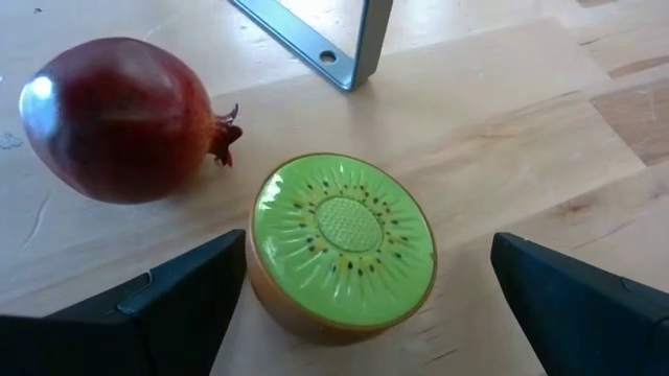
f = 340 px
* **the dark maroon pomegranate width (cm):** 4.6
* **the dark maroon pomegranate depth (cm):** 8.3
